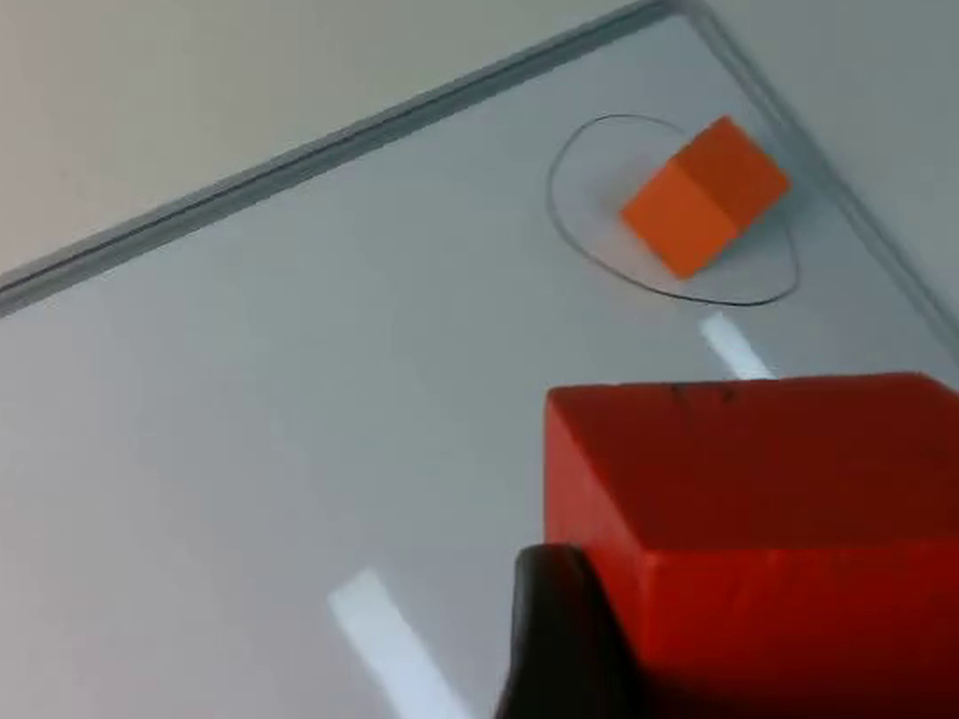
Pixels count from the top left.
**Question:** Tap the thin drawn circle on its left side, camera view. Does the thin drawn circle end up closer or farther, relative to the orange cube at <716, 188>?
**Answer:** Closer

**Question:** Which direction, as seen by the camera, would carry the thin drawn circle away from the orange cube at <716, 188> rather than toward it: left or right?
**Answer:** Left

